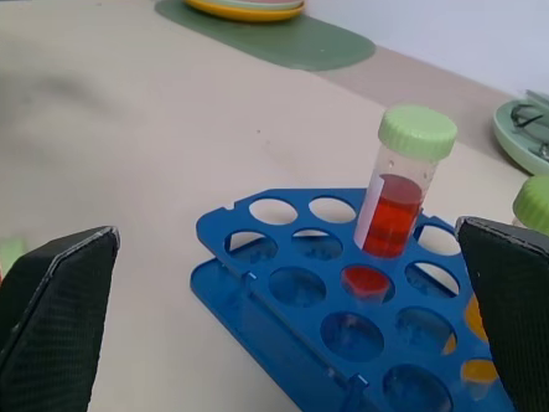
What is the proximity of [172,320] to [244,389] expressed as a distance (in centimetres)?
5.4

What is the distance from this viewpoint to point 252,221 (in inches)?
10.40

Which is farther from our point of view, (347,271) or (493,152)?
(493,152)

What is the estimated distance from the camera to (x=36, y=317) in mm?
63

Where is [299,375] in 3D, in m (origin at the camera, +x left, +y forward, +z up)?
(-0.011, 0.219, -0.076)

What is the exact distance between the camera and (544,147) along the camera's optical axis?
47.4 centimetres

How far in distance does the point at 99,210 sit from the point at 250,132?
169 millimetres

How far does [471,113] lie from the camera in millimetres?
562

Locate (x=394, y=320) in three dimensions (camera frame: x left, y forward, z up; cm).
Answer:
(-5.3, 22.0, -5.1)

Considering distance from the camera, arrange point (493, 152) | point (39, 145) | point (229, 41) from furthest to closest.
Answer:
point (229, 41), point (493, 152), point (39, 145)

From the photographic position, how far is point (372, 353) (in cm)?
21.1

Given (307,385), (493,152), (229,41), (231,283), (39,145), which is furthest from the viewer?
(229,41)

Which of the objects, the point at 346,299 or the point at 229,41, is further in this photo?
the point at 229,41

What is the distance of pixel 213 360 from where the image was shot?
0.24 m

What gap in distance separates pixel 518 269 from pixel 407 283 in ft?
0.54

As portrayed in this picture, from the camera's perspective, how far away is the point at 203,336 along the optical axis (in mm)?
252

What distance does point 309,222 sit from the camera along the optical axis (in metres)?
0.27

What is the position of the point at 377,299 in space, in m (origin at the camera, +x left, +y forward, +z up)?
(-0.047, 0.231, -0.044)

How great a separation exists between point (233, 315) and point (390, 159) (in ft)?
0.37

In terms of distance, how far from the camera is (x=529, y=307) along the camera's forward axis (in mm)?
79

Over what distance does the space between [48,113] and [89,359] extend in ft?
1.26

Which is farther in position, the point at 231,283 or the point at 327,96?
the point at 327,96

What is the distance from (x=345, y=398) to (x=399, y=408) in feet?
0.07
